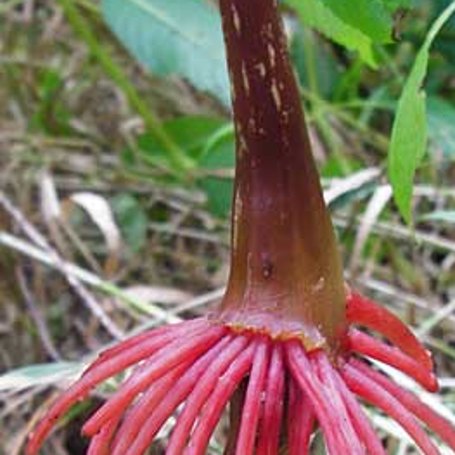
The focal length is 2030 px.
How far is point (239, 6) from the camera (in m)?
0.56
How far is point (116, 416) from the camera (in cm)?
59.1
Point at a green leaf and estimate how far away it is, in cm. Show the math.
Pixel: (409, 135)
Edges: (405, 220), (421, 49)
Size in the image = √((421 - 405)² + (220 - 49)²) = 172 px
Actual size ≈ 5.5 cm
Distance from the camera = focal length × actual size / size in the image = 2030 × 5.5 / 172 = 64.9 cm
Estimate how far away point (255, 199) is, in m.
0.59
